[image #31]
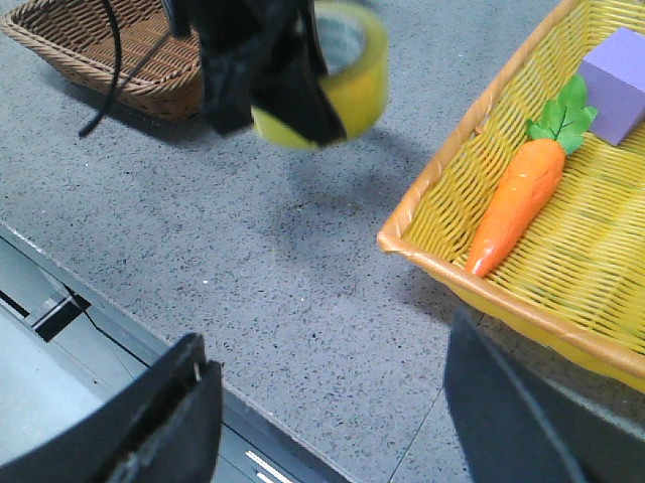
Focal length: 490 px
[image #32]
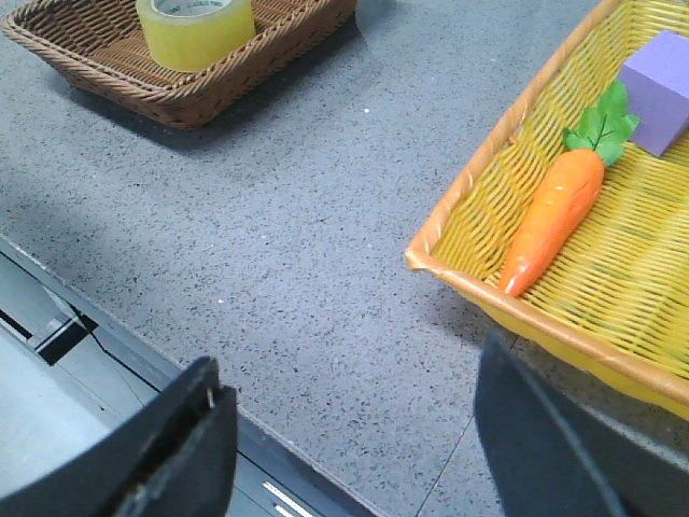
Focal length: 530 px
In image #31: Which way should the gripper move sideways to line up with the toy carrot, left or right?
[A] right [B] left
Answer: A
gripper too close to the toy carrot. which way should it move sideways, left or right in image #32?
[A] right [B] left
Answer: B
